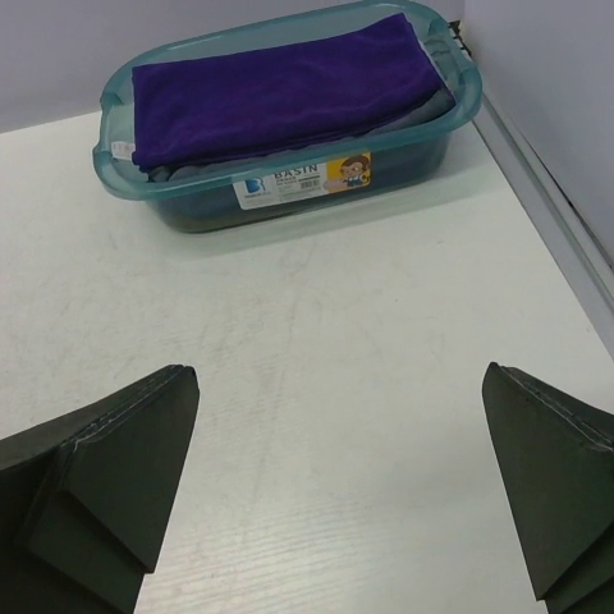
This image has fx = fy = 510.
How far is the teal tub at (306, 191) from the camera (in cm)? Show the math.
Actual span ≈ 35.3 cm
Opposite edges: (94, 157), (479, 74)
Apparent span = √((479 − 94)² + (157 − 74)²) = 394 px
Depth = focal length × actual span ÷ apparent span = 510 × 35.3 ÷ 394 = 45.7 cm
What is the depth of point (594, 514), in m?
0.082
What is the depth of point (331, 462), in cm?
35.6
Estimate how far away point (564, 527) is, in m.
0.093
